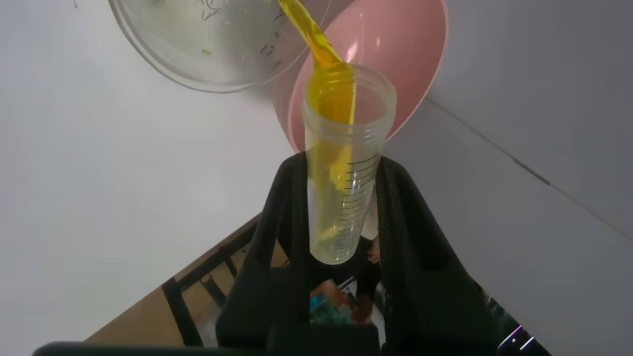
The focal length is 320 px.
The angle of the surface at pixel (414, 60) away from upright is 23 deg.
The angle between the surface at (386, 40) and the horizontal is 47 deg.
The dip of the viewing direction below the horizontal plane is 31 deg.
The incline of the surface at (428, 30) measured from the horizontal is 68 deg.
